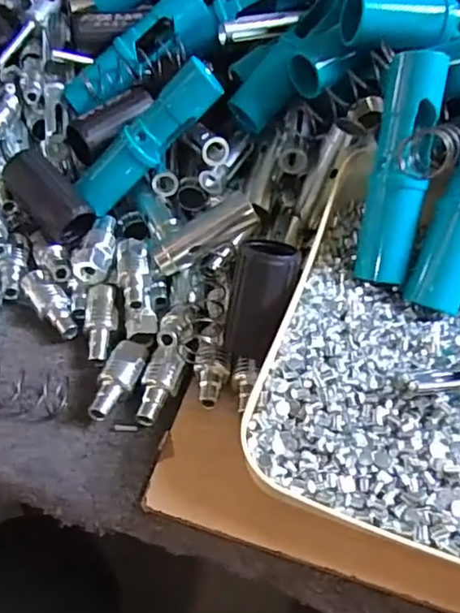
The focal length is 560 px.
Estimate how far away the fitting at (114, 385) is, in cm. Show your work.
Endpoints: (137, 342), (95, 420)
Actual span: about 5.2 cm
Span in the image = sqrt((137 - 95)^2 + (420 - 342)^2) = 89 px
Depth = focal length * actual span / span in the image = 560 * 5.2 / 89 = 32.7 cm
